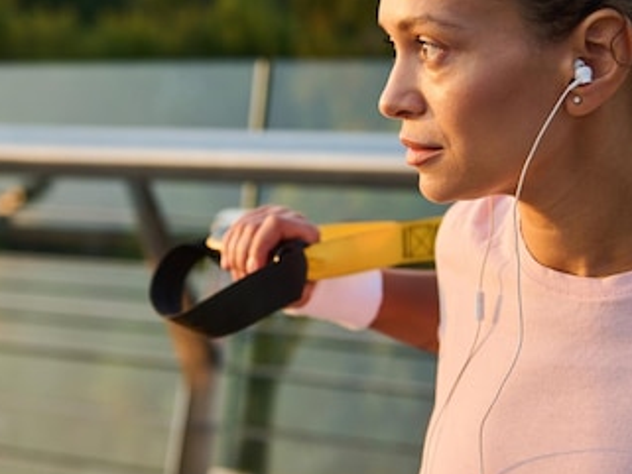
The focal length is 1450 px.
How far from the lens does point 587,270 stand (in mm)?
1094

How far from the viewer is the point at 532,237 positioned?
1.13 metres

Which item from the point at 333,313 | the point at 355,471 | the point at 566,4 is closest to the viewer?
the point at 566,4

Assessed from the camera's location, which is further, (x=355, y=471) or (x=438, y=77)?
(x=355, y=471)

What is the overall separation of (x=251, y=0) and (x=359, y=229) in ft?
22.1

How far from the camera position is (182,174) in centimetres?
206

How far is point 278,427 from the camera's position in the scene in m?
2.99

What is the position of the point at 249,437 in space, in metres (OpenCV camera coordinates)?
(-0.14, 0.42, 3.02)

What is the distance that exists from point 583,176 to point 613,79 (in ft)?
0.25

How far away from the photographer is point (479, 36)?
1.03 meters

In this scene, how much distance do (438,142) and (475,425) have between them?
23 cm

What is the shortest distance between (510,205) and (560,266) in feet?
0.32

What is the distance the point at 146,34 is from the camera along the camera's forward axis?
786 cm

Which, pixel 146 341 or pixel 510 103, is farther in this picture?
pixel 146 341

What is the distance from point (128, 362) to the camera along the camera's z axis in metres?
3.03

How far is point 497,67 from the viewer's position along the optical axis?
1031mm

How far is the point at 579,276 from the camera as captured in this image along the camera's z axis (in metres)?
1.09

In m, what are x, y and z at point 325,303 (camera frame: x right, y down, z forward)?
(0.01, 0.06, 1.27)

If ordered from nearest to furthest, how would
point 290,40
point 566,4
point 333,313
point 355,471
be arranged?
1. point 566,4
2. point 333,313
3. point 355,471
4. point 290,40

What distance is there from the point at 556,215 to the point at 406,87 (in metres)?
0.15

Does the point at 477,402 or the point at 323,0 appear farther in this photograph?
the point at 323,0

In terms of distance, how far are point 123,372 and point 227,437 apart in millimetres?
383

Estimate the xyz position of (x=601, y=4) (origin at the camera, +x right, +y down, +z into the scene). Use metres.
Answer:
(0.20, -0.17, 1.04)
